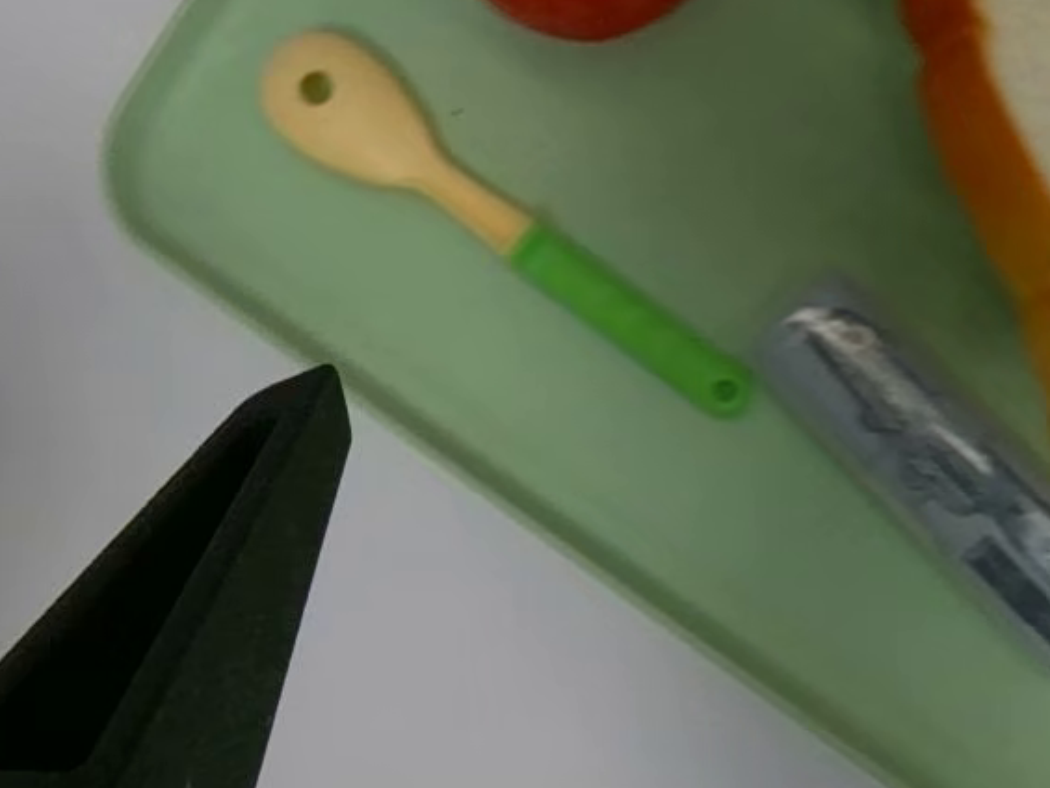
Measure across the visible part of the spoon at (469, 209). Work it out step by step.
Real size ≈ 16.8 cm
Endpoints: (273, 52), (727, 415)
Size in the image = √((727 − 273)² + (415 − 52)²) = 581 px
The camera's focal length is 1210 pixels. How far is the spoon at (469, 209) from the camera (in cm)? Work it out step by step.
Distance from the camera = focal length × real size / size in the image = 1210 × 16.8 / 581 = 35.0 cm
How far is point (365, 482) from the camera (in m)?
0.354
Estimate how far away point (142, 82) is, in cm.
36.7
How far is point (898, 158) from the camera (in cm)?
33.4
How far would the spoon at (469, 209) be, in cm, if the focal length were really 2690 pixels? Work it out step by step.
Distance from the camera = focal length × real size / size in the image = 2690 × 16.8 / 581 = 77.8 cm
